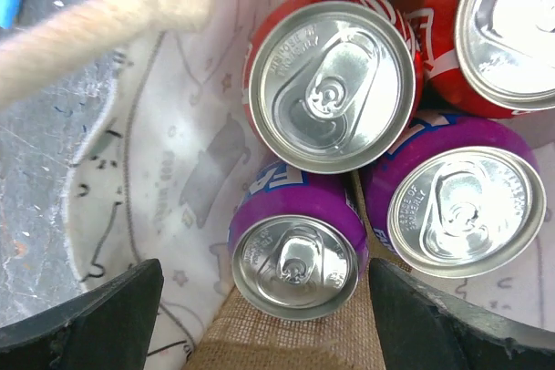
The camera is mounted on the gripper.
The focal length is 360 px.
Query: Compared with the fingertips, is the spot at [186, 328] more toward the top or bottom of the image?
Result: The spot at [186, 328] is closer to the bottom edge than the fingertips.
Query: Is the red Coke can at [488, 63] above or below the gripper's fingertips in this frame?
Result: In the frame, the red Coke can at [488, 63] is above the gripper's fingertips.
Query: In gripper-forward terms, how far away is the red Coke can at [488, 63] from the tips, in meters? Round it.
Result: 0.02 m from the fingertips.
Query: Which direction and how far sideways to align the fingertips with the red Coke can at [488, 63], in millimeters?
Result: Should be 68 mm to the right.
